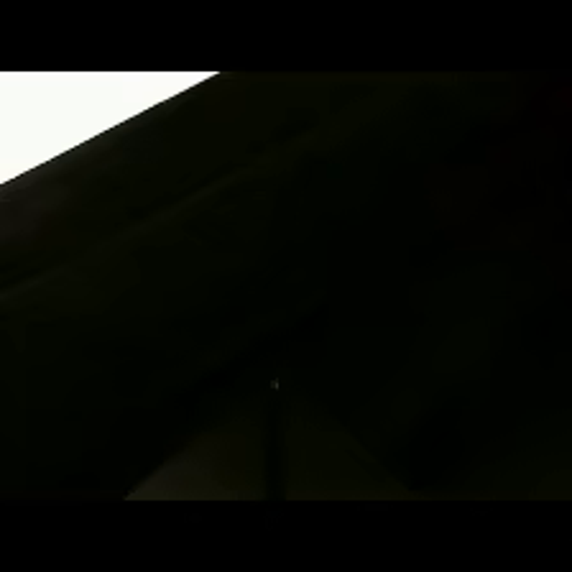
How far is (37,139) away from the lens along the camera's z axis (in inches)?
10.66

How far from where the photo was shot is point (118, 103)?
27.3cm

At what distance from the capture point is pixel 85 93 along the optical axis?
0.274 m

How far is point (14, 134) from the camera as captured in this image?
0.889 ft

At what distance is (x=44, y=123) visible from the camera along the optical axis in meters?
0.272

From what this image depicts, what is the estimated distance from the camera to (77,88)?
275mm

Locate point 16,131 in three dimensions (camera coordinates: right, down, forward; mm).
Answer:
(-111, -73, 271)

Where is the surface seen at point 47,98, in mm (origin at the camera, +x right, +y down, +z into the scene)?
(-98, -89, 274)

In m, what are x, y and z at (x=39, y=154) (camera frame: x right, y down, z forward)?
(-0.100, -0.062, 0.269)

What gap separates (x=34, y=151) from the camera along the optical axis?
0.270m

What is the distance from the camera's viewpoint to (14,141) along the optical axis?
27.0cm

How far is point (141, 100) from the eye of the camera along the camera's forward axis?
0.271 metres

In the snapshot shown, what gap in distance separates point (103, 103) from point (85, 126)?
1.3cm
